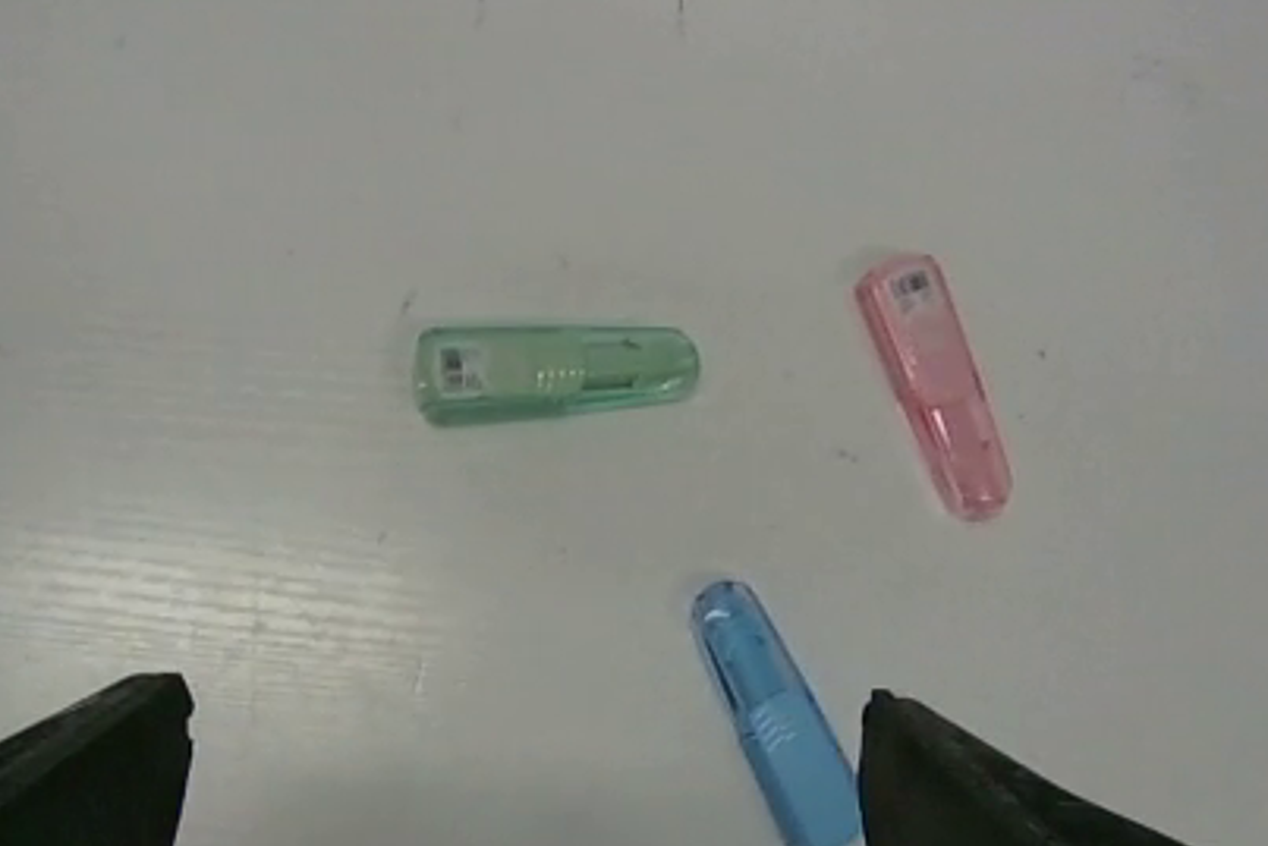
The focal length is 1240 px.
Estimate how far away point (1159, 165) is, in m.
0.416
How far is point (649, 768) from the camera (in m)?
0.363
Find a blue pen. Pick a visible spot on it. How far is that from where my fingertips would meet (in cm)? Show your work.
Where the fingertips would meet: at (516, 712), depth ≈ 14.9 cm
Blue pen: at (794, 753), depth ≈ 35.8 cm
Forward = object depth − fingertip depth = 35.8 − 14.9 = 20.9 cm
Right of the fingertips ≈ 7.2 cm
Down from the fingertips ≈ 3.5 cm
Straight-line distance = √(forward² + right² + down²) = √(20.9² + 7.2² + 3.5²) = 22.4 cm
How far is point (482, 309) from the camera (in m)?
0.372
